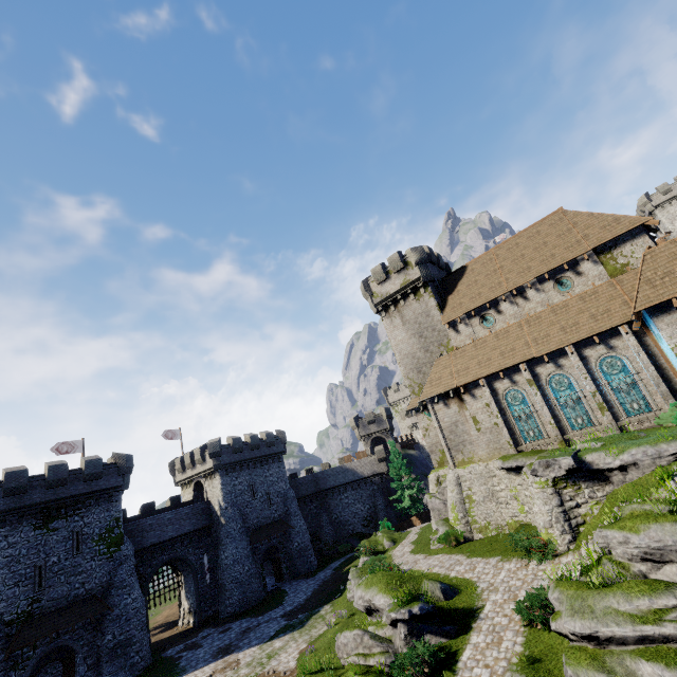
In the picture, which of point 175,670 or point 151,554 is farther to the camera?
point 151,554

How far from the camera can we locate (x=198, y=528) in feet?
124

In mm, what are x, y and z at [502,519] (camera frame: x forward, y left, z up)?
(23094, -11222, -12377)

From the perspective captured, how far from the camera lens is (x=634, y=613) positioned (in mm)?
8695

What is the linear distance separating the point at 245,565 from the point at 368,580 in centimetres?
2308

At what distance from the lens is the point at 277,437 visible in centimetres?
4703

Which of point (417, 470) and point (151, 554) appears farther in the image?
point (417, 470)

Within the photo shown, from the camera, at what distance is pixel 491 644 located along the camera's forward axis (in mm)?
12422

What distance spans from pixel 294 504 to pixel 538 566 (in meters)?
33.8

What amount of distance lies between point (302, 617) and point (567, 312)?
30342 mm

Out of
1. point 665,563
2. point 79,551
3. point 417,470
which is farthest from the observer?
point 417,470

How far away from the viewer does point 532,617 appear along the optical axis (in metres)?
12.3

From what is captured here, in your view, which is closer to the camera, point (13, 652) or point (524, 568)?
point (524, 568)

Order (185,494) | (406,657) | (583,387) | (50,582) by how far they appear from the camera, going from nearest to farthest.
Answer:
(406,657) < (583,387) < (50,582) < (185,494)

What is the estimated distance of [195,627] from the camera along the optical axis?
34.0m

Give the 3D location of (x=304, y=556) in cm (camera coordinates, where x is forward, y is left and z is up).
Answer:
(4153, 422, -2680)

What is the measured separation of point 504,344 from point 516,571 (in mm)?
14759

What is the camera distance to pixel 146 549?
110 feet

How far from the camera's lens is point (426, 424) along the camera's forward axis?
3145 centimetres

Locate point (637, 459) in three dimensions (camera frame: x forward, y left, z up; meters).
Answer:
(16.09, -14.21, -5.76)

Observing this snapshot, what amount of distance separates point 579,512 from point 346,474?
35.9m

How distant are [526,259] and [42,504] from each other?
44.2 m

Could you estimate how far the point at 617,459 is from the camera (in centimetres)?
1669
